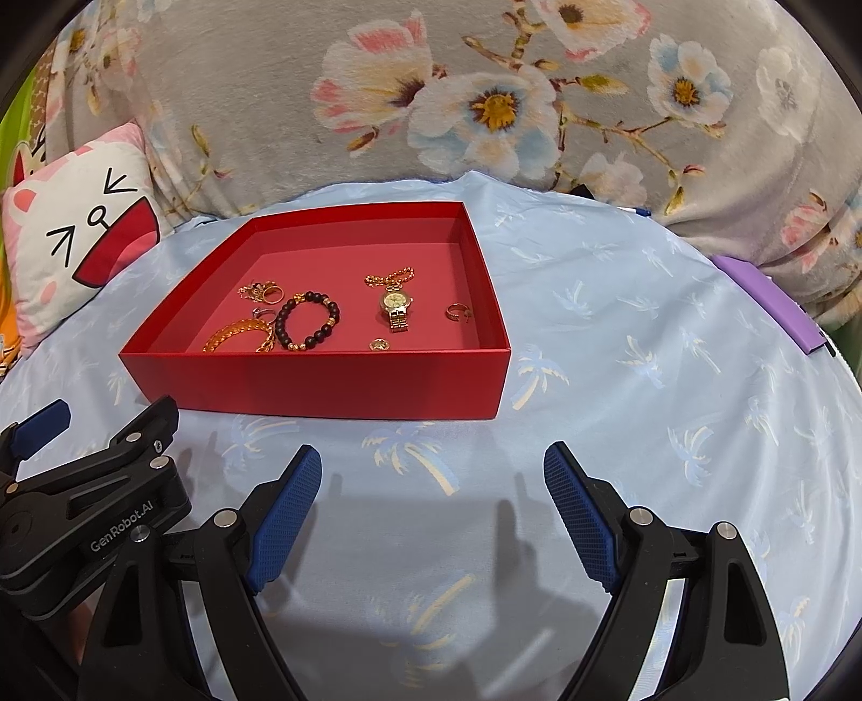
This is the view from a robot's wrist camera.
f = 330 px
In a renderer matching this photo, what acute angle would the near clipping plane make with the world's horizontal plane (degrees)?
Around 50 deg.
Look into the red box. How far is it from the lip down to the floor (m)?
Around 0.047 m.
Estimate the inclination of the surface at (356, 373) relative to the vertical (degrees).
Around 2 deg.
